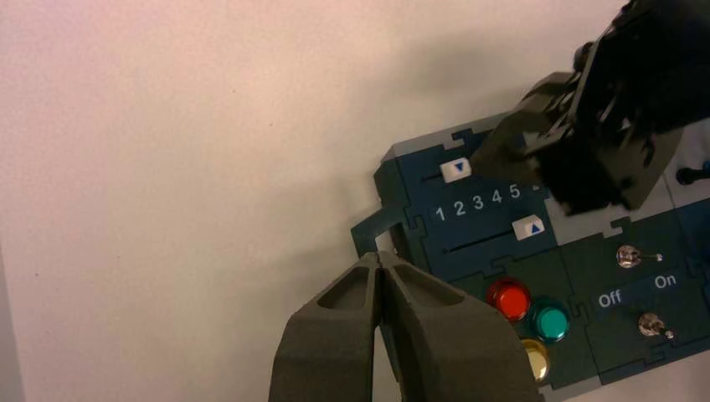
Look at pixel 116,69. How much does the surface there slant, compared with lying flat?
Approx. 0 degrees.
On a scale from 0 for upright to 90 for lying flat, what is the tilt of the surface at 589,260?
Approx. 89 degrees.
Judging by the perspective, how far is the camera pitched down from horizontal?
Approx. 85 degrees.
